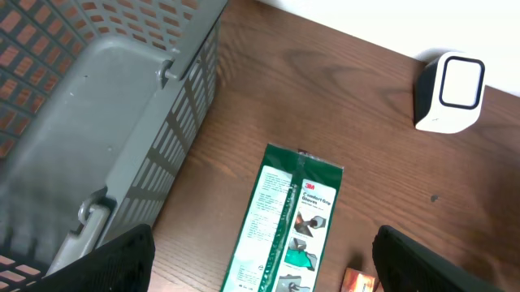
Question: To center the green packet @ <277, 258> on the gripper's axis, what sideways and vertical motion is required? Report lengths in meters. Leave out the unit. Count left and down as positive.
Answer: [-0.024, 0.260]

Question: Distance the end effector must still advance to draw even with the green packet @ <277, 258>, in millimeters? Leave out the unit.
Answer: 216

